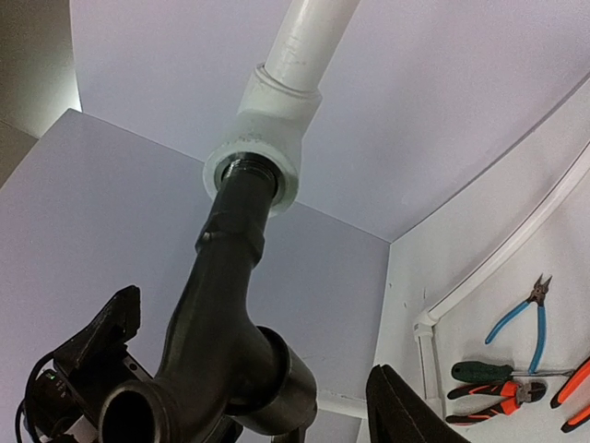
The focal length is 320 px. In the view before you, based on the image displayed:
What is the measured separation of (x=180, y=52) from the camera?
517 mm

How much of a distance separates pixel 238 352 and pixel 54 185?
0.758 m

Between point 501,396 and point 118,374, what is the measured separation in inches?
16.19

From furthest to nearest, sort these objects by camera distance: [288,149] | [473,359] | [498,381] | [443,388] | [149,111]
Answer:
[149,111] > [443,388] > [473,359] > [498,381] > [288,149]

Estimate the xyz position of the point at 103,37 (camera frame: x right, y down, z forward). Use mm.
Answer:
(-389, -389, 511)

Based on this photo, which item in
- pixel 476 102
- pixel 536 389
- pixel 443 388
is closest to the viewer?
pixel 536 389

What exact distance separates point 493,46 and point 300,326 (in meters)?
0.628

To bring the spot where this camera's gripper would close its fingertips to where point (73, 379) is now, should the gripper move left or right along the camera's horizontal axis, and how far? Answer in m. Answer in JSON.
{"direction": "left", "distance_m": 0.130}

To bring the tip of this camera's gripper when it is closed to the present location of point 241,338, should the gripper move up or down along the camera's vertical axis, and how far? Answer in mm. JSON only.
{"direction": "up", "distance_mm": 24}

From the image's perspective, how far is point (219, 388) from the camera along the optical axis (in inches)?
2.49

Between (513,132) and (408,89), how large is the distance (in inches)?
8.33

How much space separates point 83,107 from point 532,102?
1.015m

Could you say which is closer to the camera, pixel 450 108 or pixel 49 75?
pixel 450 108

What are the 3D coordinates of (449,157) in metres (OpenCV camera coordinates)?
(0.309, -0.124, 0.547)

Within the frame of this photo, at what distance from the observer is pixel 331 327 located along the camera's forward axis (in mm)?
664

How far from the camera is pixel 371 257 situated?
2.573 ft

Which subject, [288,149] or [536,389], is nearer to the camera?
[288,149]

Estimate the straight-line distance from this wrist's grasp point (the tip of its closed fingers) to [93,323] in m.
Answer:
0.122

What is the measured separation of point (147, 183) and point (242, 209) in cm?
67.1

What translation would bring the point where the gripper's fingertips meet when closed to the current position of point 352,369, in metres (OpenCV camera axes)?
(0.140, 0.268, 0.537)

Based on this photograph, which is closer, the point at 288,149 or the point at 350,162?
the point at 288,149

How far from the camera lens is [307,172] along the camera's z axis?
0.696 m

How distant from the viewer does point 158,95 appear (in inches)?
24.29

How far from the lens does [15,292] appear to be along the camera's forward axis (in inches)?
18.41

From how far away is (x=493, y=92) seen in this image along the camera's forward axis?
413mm

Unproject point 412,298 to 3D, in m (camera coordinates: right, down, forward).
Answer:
(0.256, 0.158, 0.609)

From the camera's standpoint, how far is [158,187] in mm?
689
